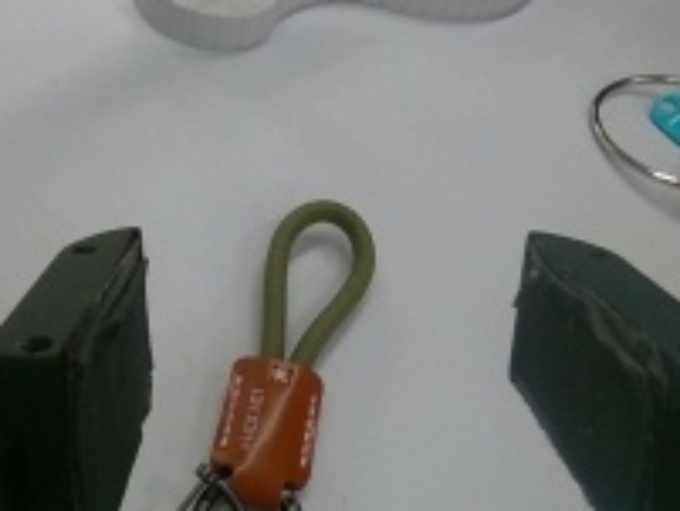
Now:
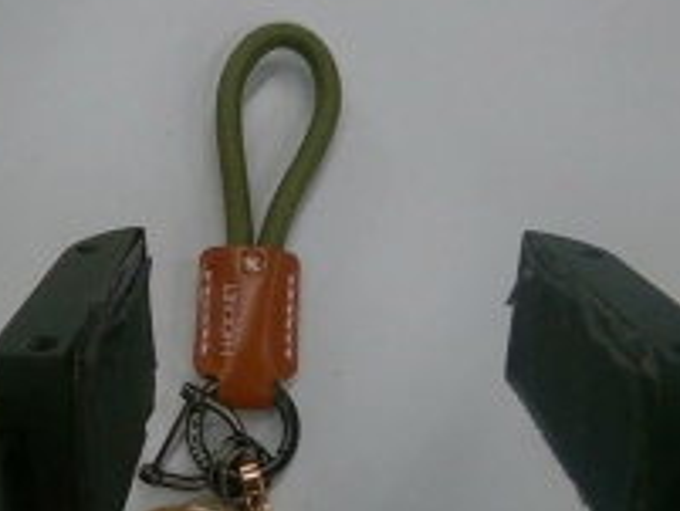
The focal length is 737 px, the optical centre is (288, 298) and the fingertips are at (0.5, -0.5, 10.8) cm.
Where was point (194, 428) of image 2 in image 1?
out of view
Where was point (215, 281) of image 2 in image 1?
[244, 386]
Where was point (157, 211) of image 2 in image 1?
[199, 324]
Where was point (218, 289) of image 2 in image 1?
[246, 392]
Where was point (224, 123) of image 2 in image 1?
[272, 265]
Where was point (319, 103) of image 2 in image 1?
[356, 265]
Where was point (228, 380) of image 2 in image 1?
[242, 473]
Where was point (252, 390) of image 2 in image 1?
[263, 488]
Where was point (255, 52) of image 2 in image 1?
[303, 221]
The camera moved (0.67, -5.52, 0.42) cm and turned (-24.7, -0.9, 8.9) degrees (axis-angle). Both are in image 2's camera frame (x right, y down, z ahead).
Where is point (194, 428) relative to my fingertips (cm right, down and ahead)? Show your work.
Same point in image 1: out of view, so can't triangulate
Depth by eye ≈ 18.0 cm
Right of the camera = (x − centre x) × depth / focal length = (194 − 288) × 18.0 / 737 = -2.3 cm
Down from the camera = (y − centre y) × depth / focal length = (428 − 298) × 18.0 / 737 = 3.2 cm
From the fingertips = (right, down, depth) − fingertips = (-2.3, 3.2, 18.0) − (0.5, -0.5, 10.8) = (-2.8, 3.7, 7.2) cm
Between the fingers? no
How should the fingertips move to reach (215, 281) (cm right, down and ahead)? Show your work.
Same point in image 1: (244, 386)
Lens distortion: small
With the camera's turn undone = (244, 386) rotated by (24.7, 0.9, -8.9) degrees = (243, 67)
Shift in y = 67 − 281 = -214 px
Pixels from centre = 67 − 298 = -231 px
Depth = (focal length × move down − pixels from centre × move ahead) / shift = (737 × (-5.52) − (-231) × 0.42) / (-214) = (-4068.24 − (-97.02)) / (-214) = -3971.22 / (-214) = 18.6 cm
Right of the camera = (x − centre x) × depth / focal length = (215 − 288) × 18.6 / 737 = -1.8 cm
Down from the camera = (y − centre y) × depth / focal length = (281 − 298) × 18.6 / 737 = -0.4 cm
From the fingertips = (right, down, depth) − fingertips = (-1.8, -0.4, 18.6) − (0.5, -0.5, 10.8) = (-2.3, 0.1, 7.8) cm
Between the fingers? no
